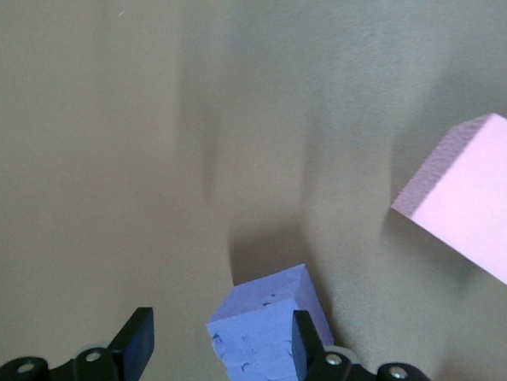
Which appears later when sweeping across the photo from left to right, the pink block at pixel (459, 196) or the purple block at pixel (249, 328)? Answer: The pink block
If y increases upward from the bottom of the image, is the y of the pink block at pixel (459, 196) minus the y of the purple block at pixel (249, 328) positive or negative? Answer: Positive
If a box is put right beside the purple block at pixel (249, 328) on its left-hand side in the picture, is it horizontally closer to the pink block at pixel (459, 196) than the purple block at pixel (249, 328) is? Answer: No
